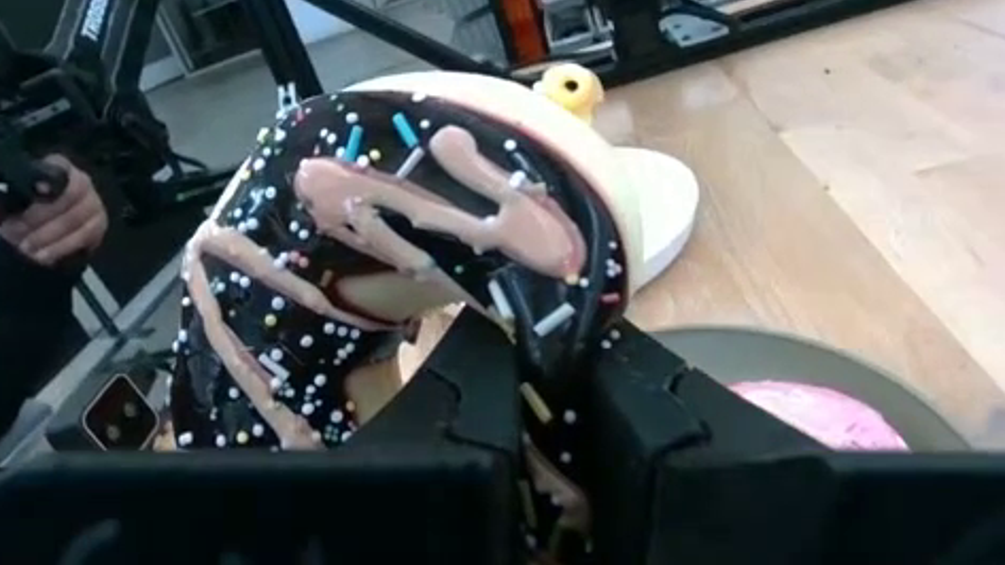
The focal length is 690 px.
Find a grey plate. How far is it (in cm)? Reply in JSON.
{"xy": [738, 355], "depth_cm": 28.7}
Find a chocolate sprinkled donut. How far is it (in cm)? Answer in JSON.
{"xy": [392, 185], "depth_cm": 9.2}
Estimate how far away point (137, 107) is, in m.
0.794
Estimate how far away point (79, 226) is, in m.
0.674
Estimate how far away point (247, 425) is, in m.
0.098
